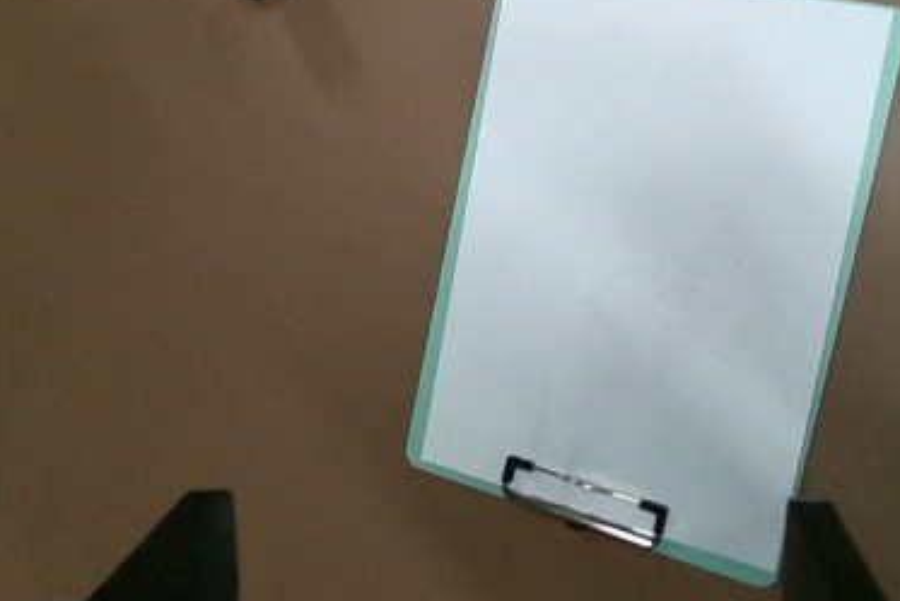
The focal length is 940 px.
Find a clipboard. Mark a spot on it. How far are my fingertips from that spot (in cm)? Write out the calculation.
Where the fingertips would meet: at (518, 520), depth ≈ 16.4 cm
Clipboard: at (659, 249), depth ≈ 50.3 cm
Forward = object depth − fingertip depth = 50.3 − 16.4 = 33.9 cm
Right of the fingertips ≈ 5.4 cm
Down from the fingertips ≈ -2.2 cm
Distance = √(forward² + right² + down²) = √(33.9² + 5.4² + (-2.2)²) = 34.4 cm
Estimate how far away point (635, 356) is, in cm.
50.8
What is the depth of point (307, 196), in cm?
57.2
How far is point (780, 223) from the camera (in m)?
0.48
